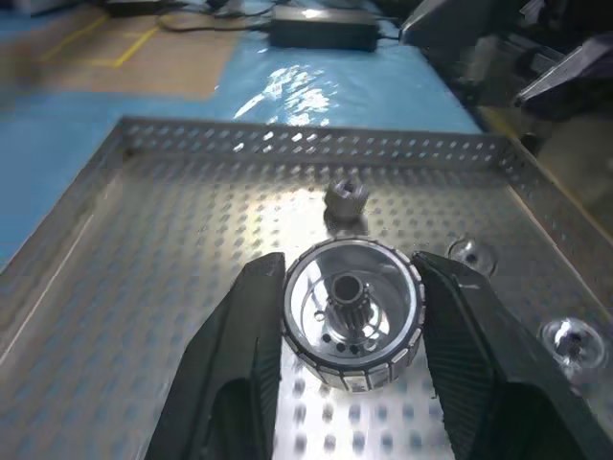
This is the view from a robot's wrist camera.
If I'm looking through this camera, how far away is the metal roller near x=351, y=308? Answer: 9.0 centimetres
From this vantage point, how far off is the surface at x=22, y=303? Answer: 21.8 centimetres
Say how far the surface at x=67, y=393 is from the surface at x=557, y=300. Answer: 30.2 centimetres
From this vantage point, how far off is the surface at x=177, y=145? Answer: 36.5 centimetres
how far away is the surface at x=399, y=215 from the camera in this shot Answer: 31.9 centimetres
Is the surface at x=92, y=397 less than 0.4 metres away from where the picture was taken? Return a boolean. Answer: True
